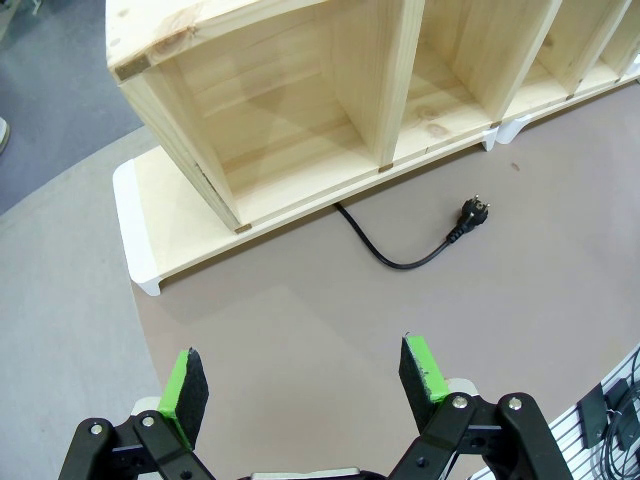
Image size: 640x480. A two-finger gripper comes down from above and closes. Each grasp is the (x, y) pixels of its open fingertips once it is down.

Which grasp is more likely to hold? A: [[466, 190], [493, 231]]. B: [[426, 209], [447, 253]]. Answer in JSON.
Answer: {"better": "A", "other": "slips"}

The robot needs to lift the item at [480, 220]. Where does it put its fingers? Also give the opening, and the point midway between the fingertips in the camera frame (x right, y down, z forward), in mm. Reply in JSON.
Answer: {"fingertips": [[451, 209], [491, 220]], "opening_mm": 61, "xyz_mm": [211, -42, 474]}

